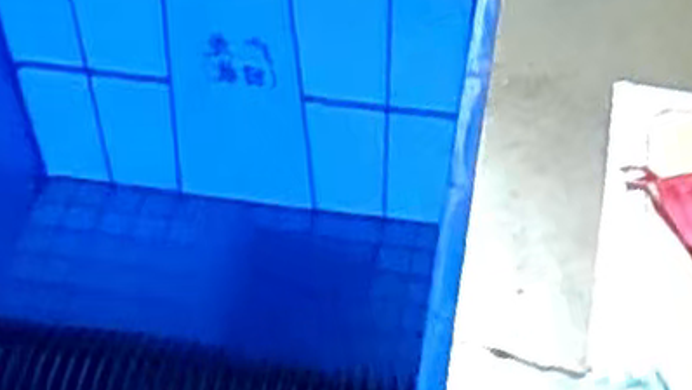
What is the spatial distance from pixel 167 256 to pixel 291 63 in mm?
261

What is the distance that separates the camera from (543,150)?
159.5 cm

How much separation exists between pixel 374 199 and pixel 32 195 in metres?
0.362

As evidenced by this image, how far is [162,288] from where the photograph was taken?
1261mm

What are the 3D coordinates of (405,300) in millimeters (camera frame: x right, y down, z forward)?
(60, 105, 1218)

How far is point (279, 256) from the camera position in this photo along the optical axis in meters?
1.271

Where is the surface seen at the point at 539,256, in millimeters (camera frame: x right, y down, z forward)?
(235, 75, 1479)

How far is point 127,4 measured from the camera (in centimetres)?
115.3

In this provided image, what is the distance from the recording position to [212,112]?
122.4 cm

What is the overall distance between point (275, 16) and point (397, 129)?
0.550ft

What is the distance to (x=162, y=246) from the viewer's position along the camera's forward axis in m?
1.290

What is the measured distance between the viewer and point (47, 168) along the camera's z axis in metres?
1.338

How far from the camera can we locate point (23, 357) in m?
1.041

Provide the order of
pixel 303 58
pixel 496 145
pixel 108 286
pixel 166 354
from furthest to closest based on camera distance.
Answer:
pixel 496 145, pixel 108 286, pixel 303 58, pixel 166 354

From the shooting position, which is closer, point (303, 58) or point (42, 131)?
point (303, 58)

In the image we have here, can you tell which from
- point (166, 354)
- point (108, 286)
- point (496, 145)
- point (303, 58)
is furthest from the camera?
point (496, 145)

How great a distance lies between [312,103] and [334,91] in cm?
3.0

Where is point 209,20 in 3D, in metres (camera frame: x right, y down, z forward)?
(-0.124, -0.159, 1.130)

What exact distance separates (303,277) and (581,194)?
0.452 metres

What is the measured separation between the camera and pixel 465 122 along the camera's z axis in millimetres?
873

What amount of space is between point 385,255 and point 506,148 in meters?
0.384

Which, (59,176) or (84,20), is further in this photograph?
(59,176)
